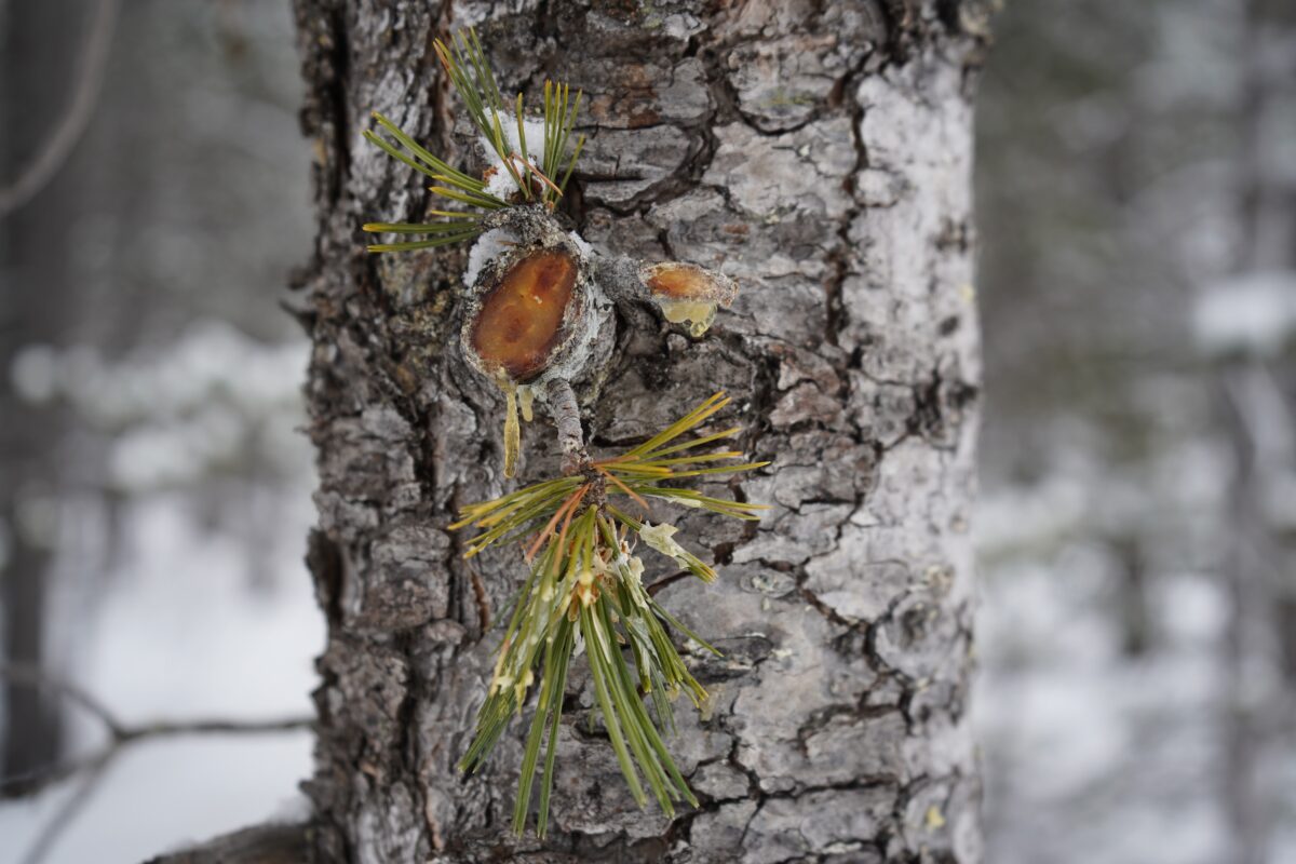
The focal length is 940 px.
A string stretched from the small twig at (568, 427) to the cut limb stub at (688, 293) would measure 4.6 centimeters.
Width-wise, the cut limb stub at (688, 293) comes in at 1.5 centimeters.
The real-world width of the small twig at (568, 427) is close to 0.6 centimeters.
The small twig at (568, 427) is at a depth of 22.9 centimeters.
